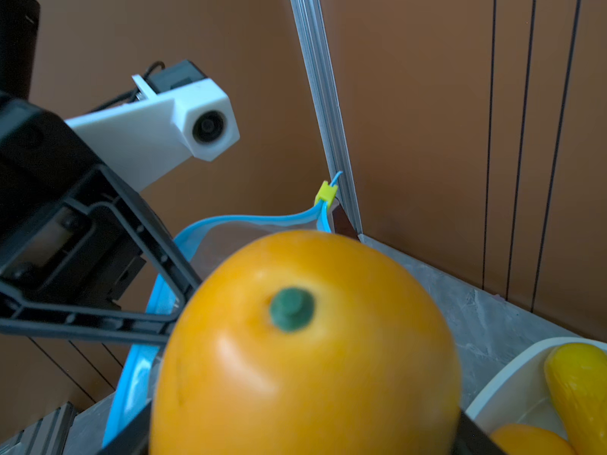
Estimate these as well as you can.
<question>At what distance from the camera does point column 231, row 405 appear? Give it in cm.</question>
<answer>Estimated at 5.0 cm.</answer>
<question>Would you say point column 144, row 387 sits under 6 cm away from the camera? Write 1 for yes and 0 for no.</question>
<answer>0</answer>
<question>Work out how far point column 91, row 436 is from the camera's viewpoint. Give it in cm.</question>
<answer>About 43.2 cm from the camera.</answer>
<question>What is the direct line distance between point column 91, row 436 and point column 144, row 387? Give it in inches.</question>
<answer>Best guess: 20.9 in.</answer>
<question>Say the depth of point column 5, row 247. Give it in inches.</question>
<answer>Close to 3.5 in.</answer>
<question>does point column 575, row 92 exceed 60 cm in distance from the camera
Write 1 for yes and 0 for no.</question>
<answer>0</answer>
